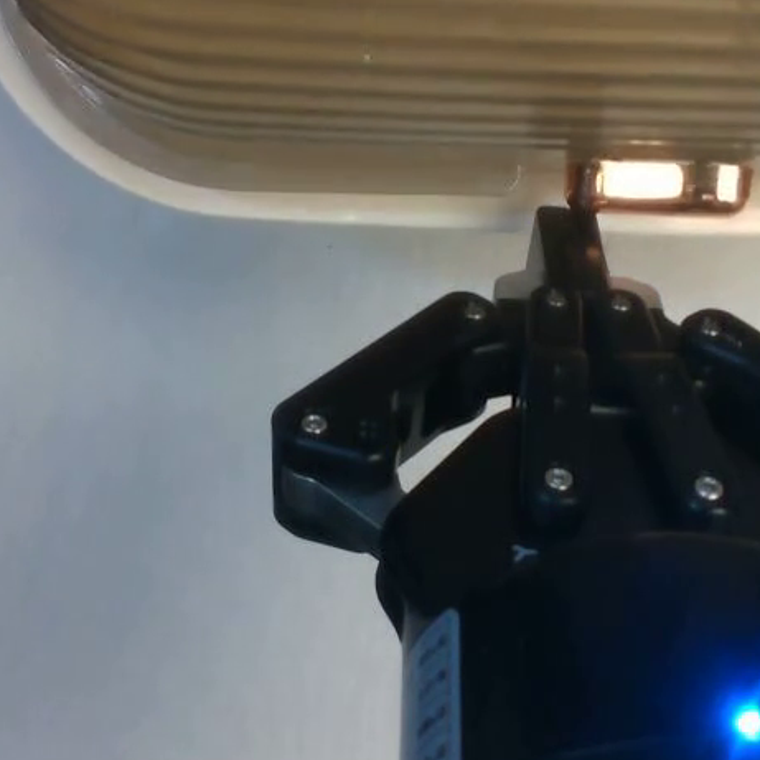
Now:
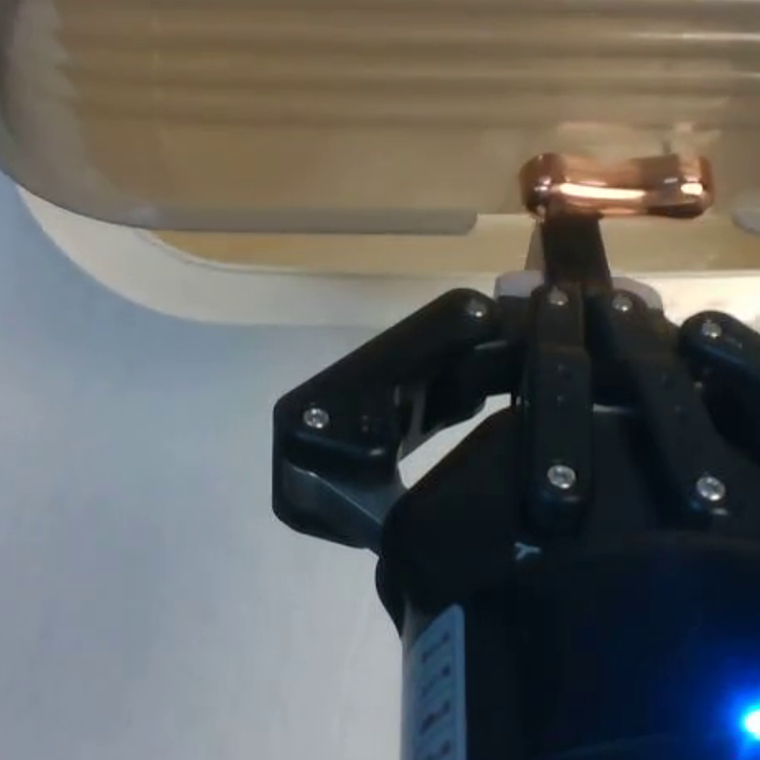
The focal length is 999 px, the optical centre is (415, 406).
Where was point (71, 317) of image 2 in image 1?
[60, 231]
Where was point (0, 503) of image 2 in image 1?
out of view
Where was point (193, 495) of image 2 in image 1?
[197, 433]
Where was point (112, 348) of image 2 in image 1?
[106, 267]
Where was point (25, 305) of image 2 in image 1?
[8, 216]
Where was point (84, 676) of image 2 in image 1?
[78, 626]
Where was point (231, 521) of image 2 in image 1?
[239, 463]
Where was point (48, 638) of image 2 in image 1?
[38, 585]
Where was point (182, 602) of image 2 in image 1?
[184, 549]
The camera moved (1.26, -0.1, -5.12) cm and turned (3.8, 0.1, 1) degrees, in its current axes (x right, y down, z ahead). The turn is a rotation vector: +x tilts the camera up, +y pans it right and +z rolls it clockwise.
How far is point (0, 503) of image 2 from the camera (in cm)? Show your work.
Match in image 1: out of view, so can't triangulate
Depth ≈ 51.0 cm
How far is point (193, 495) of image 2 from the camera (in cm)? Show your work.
Match in image 1: (197, 433)
Lens distortion: small
With the camera's turn undone = (197, 433) rotated by (-3.8, -0.1, -1) degrees = (195, 503)
Shift in y = 503 − 495 = 8 px, too small to triangulate
Depth ≈ 50.9 cm
